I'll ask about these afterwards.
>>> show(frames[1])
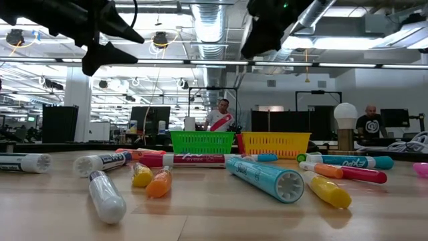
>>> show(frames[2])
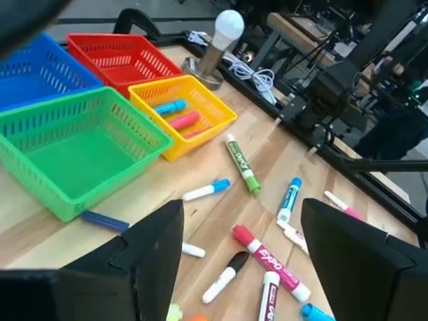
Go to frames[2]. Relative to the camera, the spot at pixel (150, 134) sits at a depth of 36 centimeters.
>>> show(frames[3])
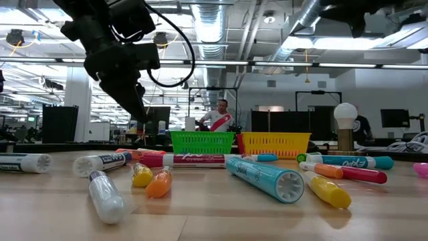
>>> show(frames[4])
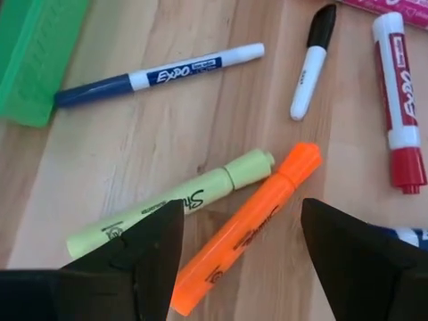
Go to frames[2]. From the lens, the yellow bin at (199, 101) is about 51 centimeters away.
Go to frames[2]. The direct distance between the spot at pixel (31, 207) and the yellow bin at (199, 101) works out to 31 centimeters.
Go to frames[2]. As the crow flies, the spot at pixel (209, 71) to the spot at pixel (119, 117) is 32 centimeters.
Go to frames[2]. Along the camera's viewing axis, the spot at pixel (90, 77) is 36 centimeters out.
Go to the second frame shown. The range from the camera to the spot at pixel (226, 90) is 67 centimeters.
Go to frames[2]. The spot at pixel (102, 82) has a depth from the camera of 36 centimeters.
